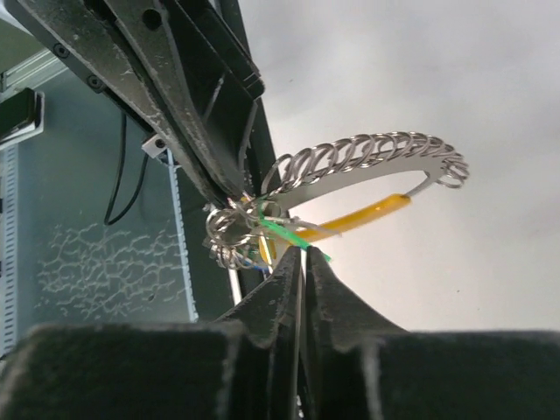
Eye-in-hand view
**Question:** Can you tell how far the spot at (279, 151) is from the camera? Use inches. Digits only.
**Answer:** 20.4

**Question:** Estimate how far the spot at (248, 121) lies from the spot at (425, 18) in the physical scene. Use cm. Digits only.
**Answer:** 39.6

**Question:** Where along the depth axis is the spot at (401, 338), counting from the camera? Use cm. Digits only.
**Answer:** 3.3

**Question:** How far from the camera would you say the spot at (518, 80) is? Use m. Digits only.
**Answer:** 0.408

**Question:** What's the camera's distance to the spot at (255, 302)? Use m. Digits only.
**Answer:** 0.090

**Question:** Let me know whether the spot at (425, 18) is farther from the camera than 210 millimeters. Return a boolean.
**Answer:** true

